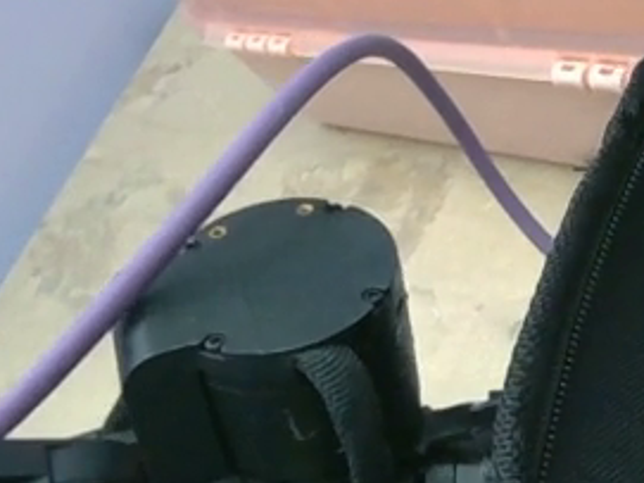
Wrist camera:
- range delta point <431, 227> minus point <405, 450>: 0.343 m
- point <550, 55> depth: 0.435 m
- point <286, 148>–point <550, 55> distance: 0.317 m
